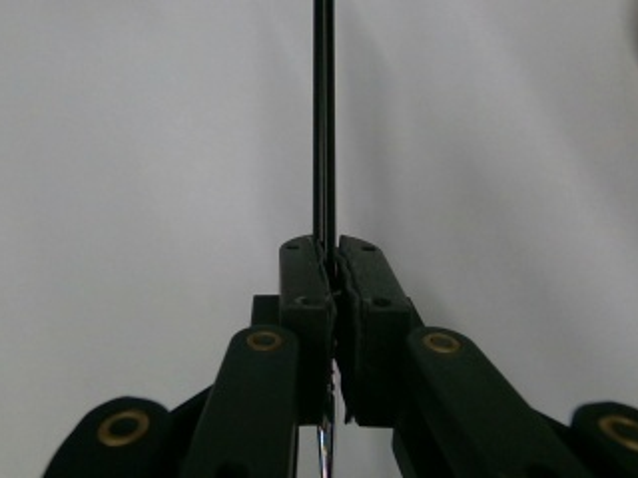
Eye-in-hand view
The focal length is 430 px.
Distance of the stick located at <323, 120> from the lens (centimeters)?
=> About 10.1 centimeters
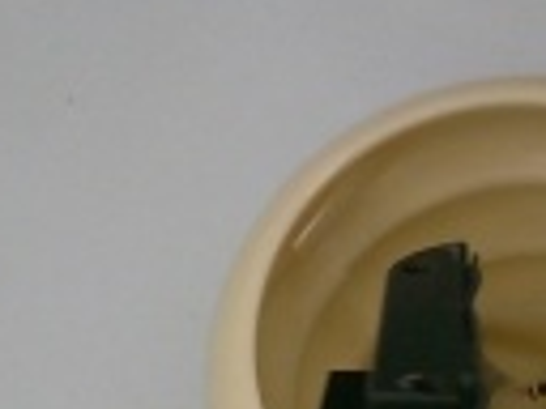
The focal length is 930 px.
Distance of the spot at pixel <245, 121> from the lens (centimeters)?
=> About 30.1 centimeters
